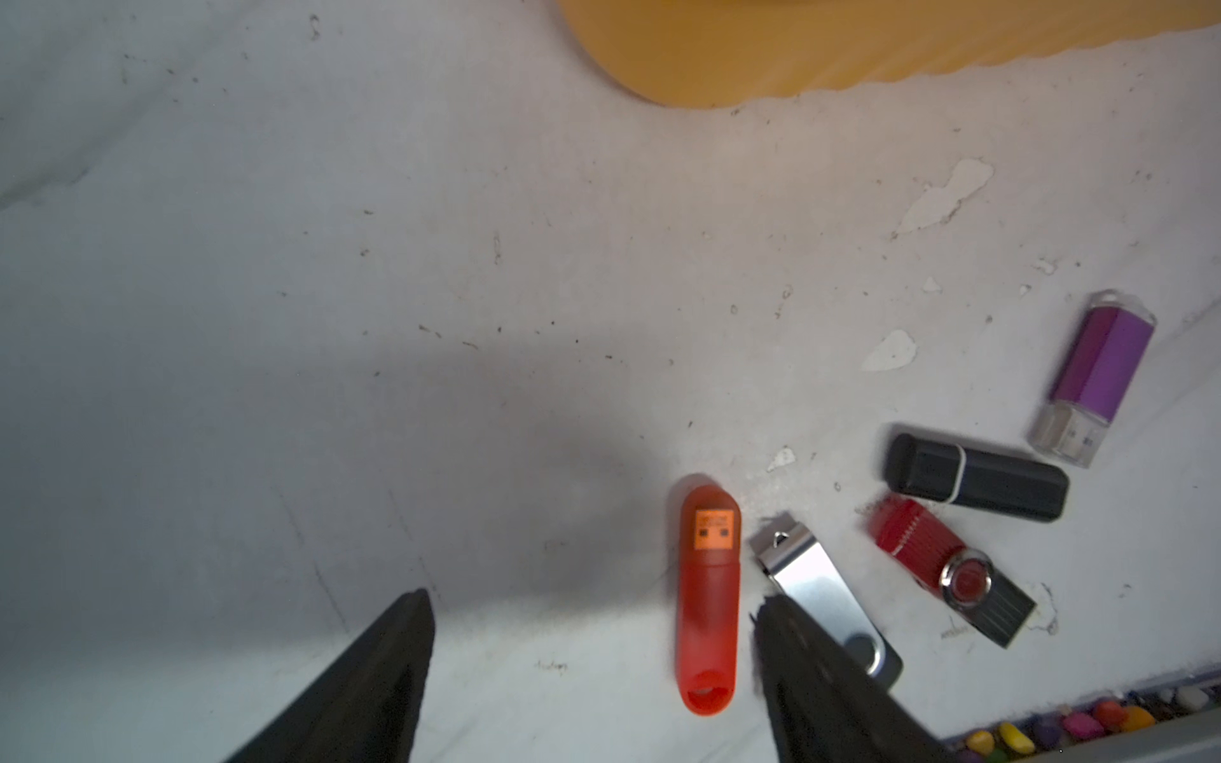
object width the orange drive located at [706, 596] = 1.7 cm
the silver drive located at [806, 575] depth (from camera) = 12.9 cm
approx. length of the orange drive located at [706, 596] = 6.6 cm
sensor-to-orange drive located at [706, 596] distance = 12.2 cm
